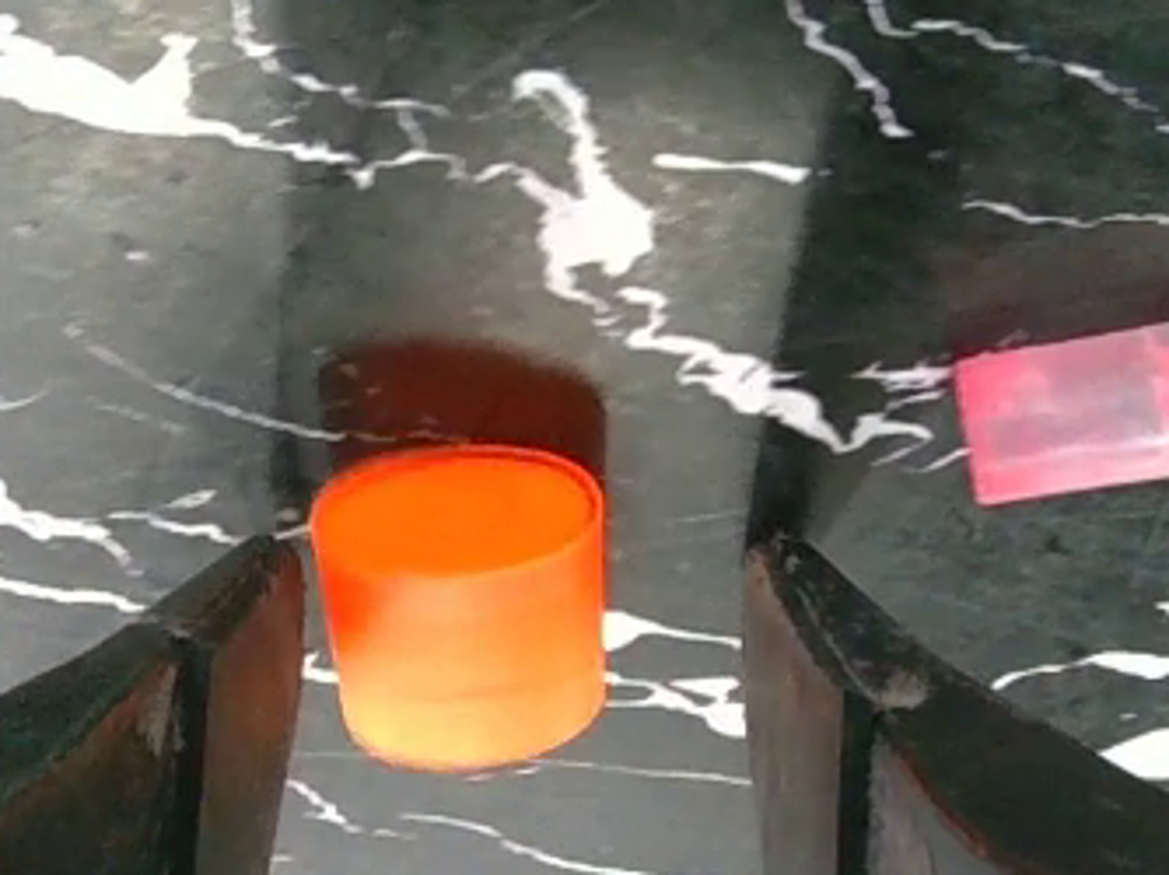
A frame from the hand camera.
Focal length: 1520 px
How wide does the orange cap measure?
2.5 centimeters

